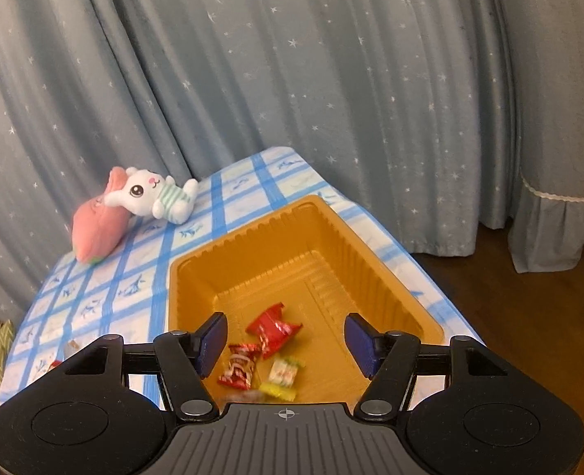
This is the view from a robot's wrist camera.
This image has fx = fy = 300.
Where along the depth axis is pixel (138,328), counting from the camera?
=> 39.6 cm
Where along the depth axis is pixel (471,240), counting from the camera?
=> 114.5 cm
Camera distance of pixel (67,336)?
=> 43.1 cm
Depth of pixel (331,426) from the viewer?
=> 5.1 cm
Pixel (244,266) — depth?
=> 39.5 cm
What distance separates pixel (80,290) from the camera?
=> 55.3 cm
